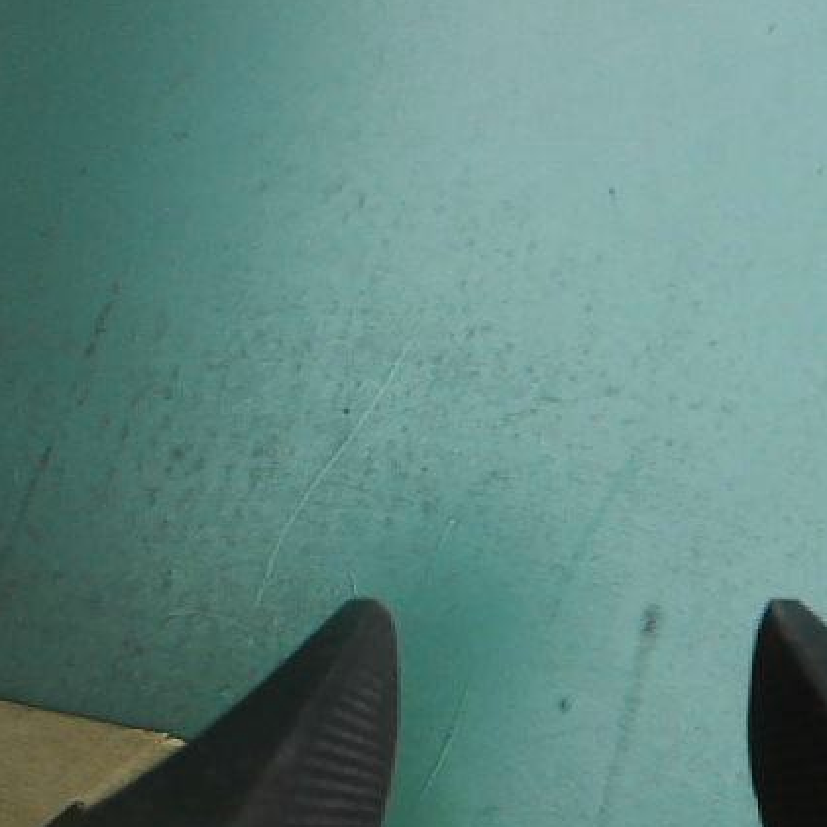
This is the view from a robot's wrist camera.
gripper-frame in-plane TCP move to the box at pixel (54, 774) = Left: 14.6 cm; down: 12.3 cm.
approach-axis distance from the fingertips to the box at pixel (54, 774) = 12.3 cm.
